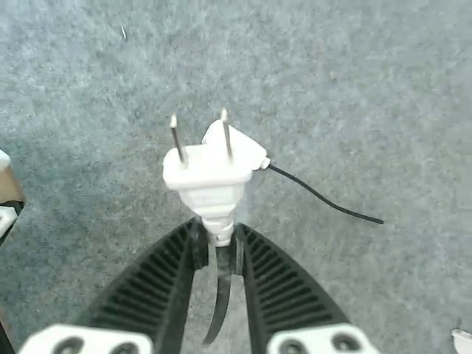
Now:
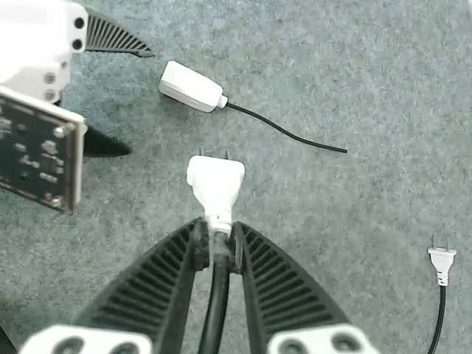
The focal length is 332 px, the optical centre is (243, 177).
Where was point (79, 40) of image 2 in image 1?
moved
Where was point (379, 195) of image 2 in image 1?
[410, 270]
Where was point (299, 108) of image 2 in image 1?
[340, 174]
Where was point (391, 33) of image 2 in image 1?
[449, 103]
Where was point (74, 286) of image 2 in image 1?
hidden
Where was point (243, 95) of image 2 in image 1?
[285, 155]
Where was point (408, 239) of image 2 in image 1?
[432, 317]
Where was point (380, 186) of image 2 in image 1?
[412, 261]
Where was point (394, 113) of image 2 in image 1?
[438, 187]
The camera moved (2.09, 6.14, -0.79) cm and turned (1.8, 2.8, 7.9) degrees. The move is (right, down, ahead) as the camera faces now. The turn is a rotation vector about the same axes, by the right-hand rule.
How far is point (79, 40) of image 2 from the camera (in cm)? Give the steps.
Same point in image 1: it moved, so can't triangulate
Estimated depth ≈ 17.8 cm
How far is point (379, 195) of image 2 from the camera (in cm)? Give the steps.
Same point in image 1: (410, 270)
Lens distortion: small
Corrected for the turn = (410, 270) rotated by (-1.8, -2.8, -7.9) degrees = (403, 256)
Parallax in y = 256 − 195 = 61 px
Pixels from centre = 256 − 177 = 79 px
Depth = (focal length × move down − pixels from centre × move ahead) / parallax = (332 × 6.14 − 79 × (-0.79)) / 61 = (2038.48 − (-62.41)) / 61 = 2100.89 / 61 = 34.4 cm
